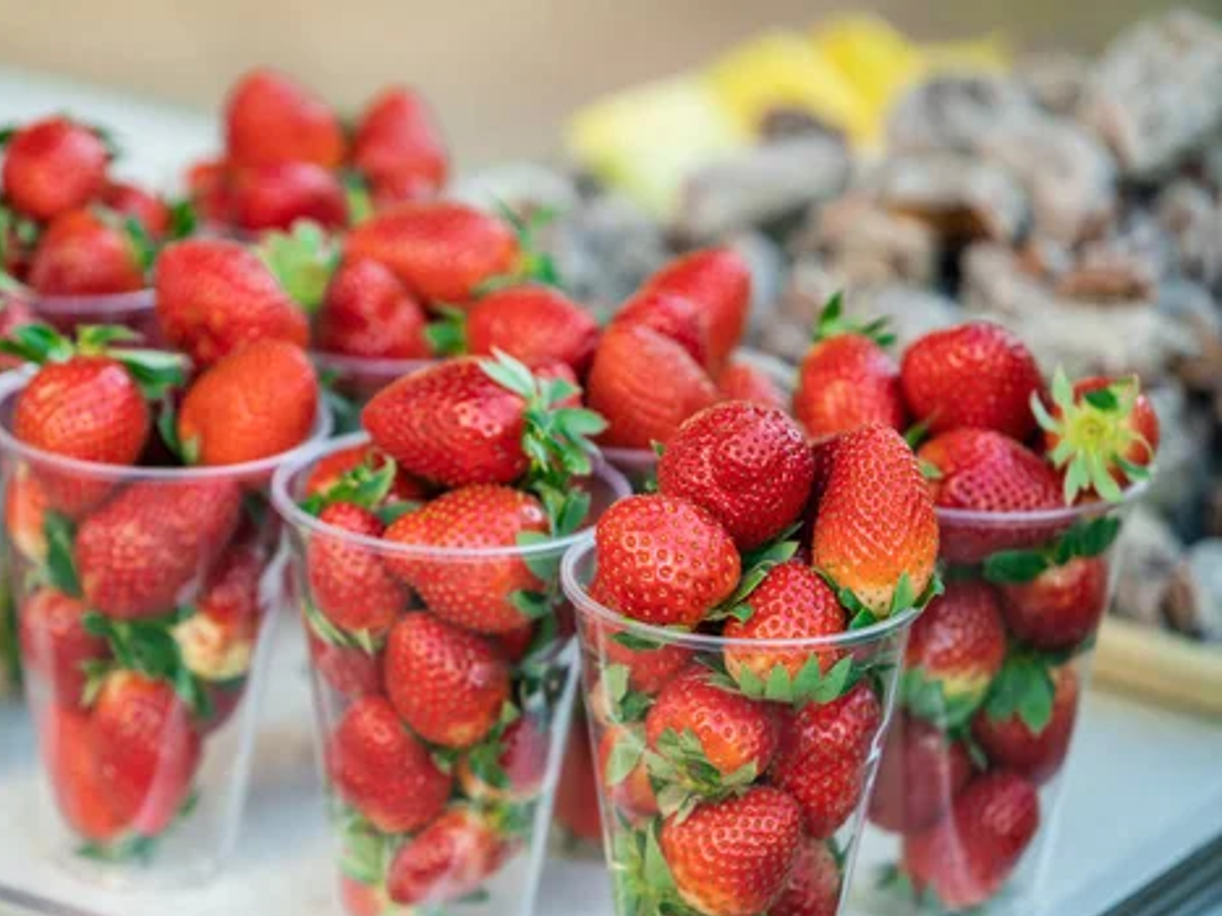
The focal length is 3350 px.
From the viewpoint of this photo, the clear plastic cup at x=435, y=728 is 938 mm away.
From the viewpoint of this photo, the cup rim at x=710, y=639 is 857 mm away.
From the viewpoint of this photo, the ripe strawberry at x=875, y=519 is 873 mm away.
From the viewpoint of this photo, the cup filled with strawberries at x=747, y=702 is 858 mm away.
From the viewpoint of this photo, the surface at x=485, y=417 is 934 mm away.
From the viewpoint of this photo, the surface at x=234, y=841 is 1055 mm away.
